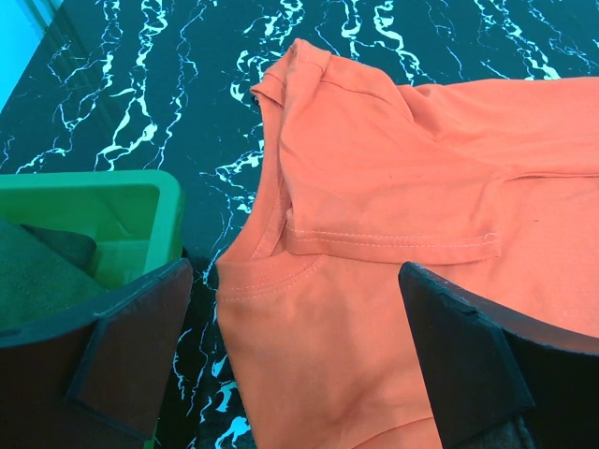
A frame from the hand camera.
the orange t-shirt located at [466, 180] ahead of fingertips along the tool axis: 0.122 m
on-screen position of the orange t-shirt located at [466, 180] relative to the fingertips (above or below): above
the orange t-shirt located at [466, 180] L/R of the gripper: right
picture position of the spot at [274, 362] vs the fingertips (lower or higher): lower
